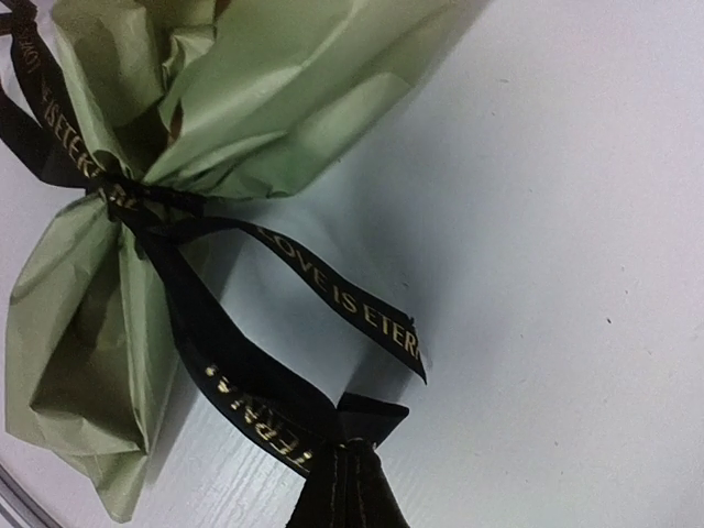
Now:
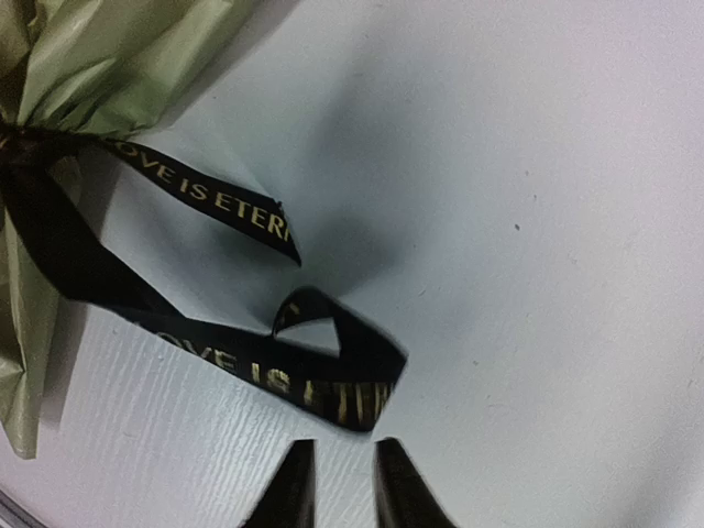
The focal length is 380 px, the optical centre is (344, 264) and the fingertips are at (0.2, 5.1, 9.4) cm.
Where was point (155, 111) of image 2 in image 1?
[298, 181]
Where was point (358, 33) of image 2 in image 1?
[485, 109]
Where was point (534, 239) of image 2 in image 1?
[621, 332]
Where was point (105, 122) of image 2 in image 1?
[239, 186]
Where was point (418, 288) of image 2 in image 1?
[520, 376]
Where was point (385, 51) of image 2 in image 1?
[511, 133]
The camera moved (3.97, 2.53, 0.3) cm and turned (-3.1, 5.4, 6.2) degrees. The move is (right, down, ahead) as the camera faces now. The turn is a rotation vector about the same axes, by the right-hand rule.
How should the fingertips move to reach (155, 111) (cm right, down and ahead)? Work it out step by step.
Same point in image 1: (298, 181)
Lens distortion: too large to triangulate
Depth: about 15.5 cm
Right of the camera: about -8.9 cm
Down from the camera: about -7.3 cm
From the fingertips = (right, down, depth) - fingertips = (-8.9, -7.3, 15.5) - (0.2, 5.1, 9.4) = (-9.1, -12.4, 6.1) cm
If I closed now, would that point be between the fingertips? no
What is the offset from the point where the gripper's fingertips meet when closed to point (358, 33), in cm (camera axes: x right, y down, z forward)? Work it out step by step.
Same point in image 1: (485, 109)
Lens distortion: too large to triangulate
Depth: about 17.6 cm
Right of the camera: about 0.7 cm
Down from the camera: about -12.3 cm
From the fingertips = (right, down, depth) - fingertips = (0.7, -12.3, 17.6) - (0.2, 5.1, 9.4) = (0.5, -17.4, 8.2) cm
If I closed now, would that point be between the fingertips? no
